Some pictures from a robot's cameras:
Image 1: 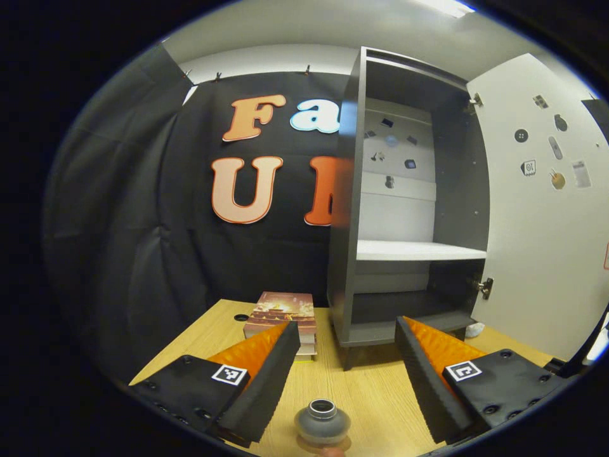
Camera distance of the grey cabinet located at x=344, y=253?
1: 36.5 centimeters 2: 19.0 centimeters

1

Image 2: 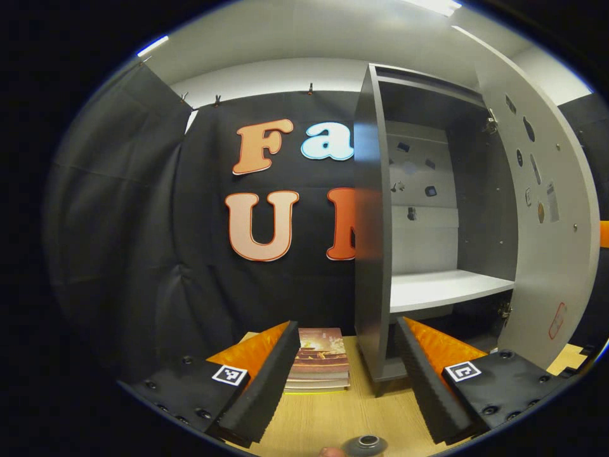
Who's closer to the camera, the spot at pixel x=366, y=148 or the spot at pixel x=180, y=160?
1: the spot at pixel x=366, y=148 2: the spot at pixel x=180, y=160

1

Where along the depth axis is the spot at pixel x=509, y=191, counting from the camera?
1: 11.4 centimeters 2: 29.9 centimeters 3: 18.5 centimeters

2

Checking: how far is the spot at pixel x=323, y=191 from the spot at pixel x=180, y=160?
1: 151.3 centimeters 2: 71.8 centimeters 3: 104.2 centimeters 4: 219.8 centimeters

2

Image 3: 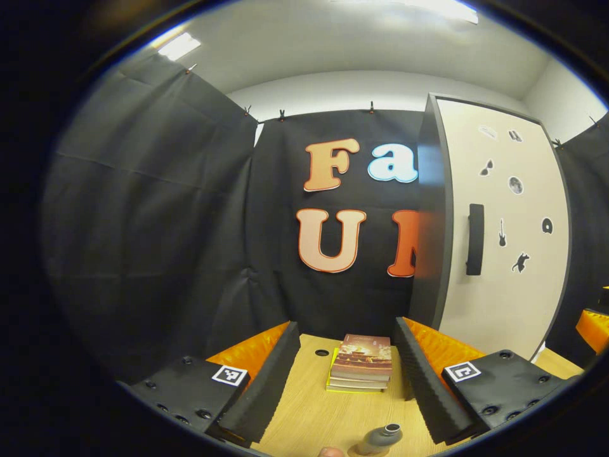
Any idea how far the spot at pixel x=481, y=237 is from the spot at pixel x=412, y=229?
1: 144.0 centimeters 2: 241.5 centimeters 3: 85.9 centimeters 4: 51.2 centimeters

4

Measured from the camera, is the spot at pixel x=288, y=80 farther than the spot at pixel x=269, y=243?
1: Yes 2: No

1

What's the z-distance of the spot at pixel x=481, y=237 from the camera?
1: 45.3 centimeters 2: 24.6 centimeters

2

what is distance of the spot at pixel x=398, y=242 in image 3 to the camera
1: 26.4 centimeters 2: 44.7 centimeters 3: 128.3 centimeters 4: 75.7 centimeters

4

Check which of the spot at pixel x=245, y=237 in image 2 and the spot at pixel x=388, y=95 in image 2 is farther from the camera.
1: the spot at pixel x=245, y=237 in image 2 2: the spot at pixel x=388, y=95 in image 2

1

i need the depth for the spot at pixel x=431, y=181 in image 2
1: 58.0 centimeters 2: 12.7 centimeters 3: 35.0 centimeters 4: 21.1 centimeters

1

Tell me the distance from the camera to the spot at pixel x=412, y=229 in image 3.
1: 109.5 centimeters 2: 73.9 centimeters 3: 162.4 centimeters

2

